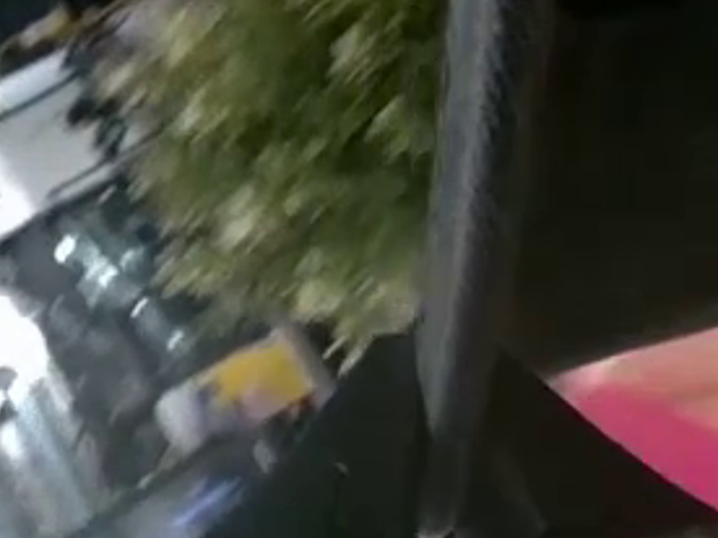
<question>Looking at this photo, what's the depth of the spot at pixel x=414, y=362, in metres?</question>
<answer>Its depth is about 0.095 m.</answer>
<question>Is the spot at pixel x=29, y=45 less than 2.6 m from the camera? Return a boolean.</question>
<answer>false</answer>
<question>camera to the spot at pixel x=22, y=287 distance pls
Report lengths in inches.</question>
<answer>Depth: 179.1 in.</answer>
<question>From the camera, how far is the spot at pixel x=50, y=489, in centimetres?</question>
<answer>Around 463.7 cm.</answer>
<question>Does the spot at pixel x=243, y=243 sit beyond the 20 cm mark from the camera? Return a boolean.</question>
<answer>true</answer>
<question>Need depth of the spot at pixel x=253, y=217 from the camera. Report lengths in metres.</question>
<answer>The spot at pixel x=253, y=217 sits about 0.267 m away.</answer>
